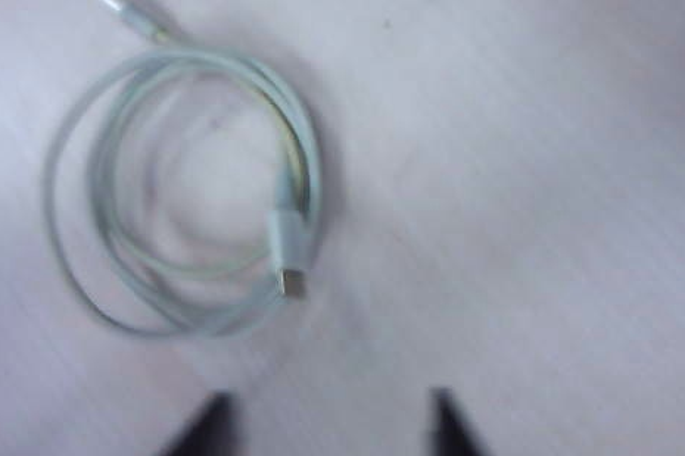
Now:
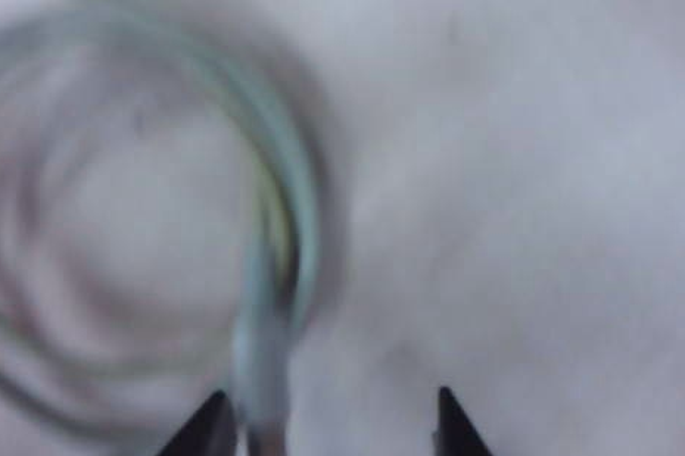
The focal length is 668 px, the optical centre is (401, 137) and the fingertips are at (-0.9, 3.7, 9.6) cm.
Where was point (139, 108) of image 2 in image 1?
[213, 114]
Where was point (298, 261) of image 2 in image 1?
[309, 181]
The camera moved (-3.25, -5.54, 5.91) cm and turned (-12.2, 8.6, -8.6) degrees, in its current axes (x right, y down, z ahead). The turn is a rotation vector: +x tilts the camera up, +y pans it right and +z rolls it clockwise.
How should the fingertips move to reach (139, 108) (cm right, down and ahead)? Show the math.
In image 1: (213, 114)
Lens distortion: small
Corrected for the turn = (213, 114) rotated by (12.2, -8.6, 8.6) degrees = (107, -76)
Disparity in y = -76 - 108 = -184 px
Pixels from centre = -76 - 137 = -213 px
Depth = (focal length × move down - pixels from centre × move ahead) / disparity = (668 × (-5.54) - (-213) × 5.91) / (-184) = (-3700.72 - (-1258.83)) / (-184) = -2441.89 / (-184) = 13.3 cm
Right of the camera = (x - centre x) × depth / focal length = (139 - 401) × 13.3 / 668 = -5.2 cm
Down from the camera = (y - centre y) × depth / focal length = (108 - 137) × 13.3 / 668 = -0.6 cm
Offset = (right, down, depth) - fingertips = (-5.2, -0.6, 13.3) - (-0.9, 3.7, 9.6) = (-4.3, -4.3, 3.7) cm
Would closing now pinch that exact spot? no
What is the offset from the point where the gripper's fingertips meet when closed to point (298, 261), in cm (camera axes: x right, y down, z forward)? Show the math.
In image 1: (309, 181)
Lens distortion: small
Corrected for the turn = (309, 181) rotated by (12.2, -8.6, 8.6) degrees = (207, 15)
Disparity in y = 15 - 261 = -246 px
Pixels from centre = 15 - 137 = -122 px
Depth = (focal length × move down - pixels from centre × move ahead) / disparity = (668 × (-5.54) - (-122) × 5.91) / (-246) = (-3700.72 - (-721.02)) / (-246) = -2979.7 / (-246) = 12.1 cm
Right of the camera = (x - centre x) × depth / focal length = (298 - 401) × 12.1 / 668 = -1.9 cm
Down from the camera = (y - centre y) × depth / focal length = (261 - 137) × 12.1 / 668 = 2.2 cm
Offset = (right, down, depth) - fingertips = (-1.9, 2.2, 12.1) - (-0.9, 3.7, 9.6) = (-1.0, -1.5, 2.5) cm
Would closing now pinch that exact spot? no
